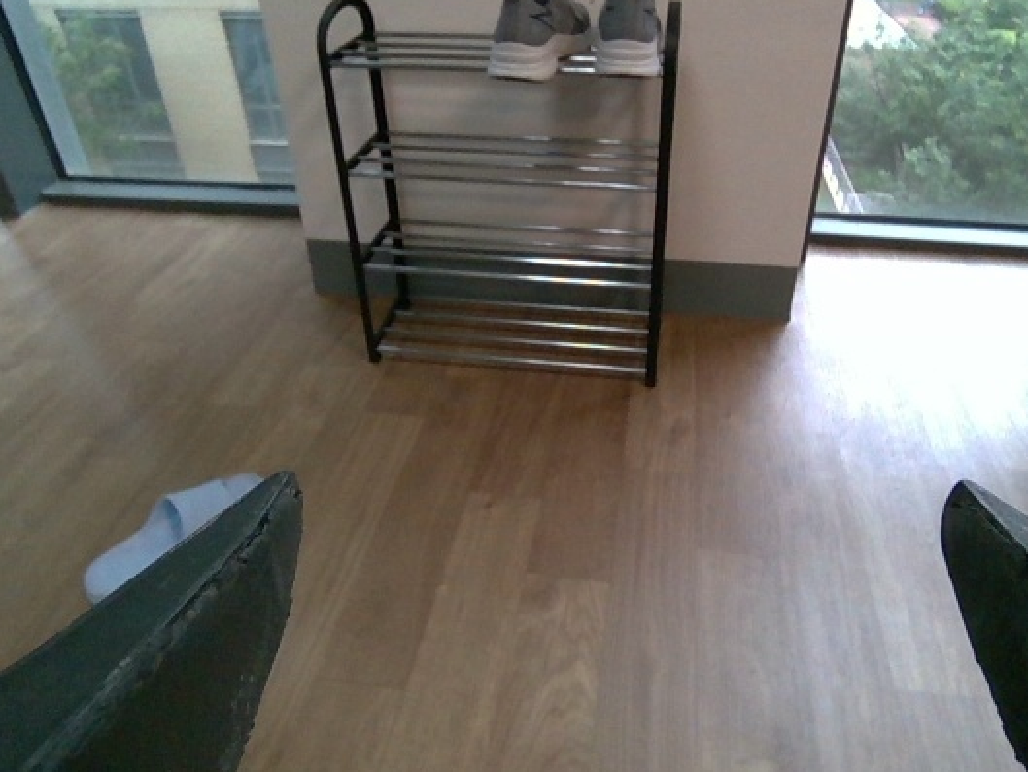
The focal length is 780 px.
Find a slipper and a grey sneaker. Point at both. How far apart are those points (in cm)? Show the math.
Slipper: pixel (181, 512), depth ≈ 98.1 cm
Grey sneaker: pixel (545, 26), depth ≈ 102.3 cm
Offset across the image ≈ 78.6 cm
Depth offset = 102.3 - 98.1 = 4.2 cm
Distance = √(offset across the image² + depth offset²) = √(78.6² + 4.2²) = 78.7 cm
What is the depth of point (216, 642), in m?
0.078
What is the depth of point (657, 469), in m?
1.093
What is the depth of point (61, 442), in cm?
115.2
